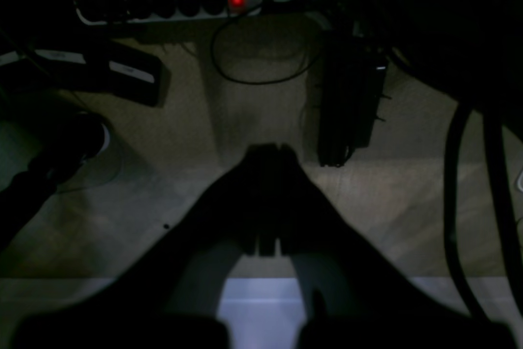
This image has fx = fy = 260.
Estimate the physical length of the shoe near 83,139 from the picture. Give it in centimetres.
19.4 cm.
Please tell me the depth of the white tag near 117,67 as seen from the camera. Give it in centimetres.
56.3 cm.
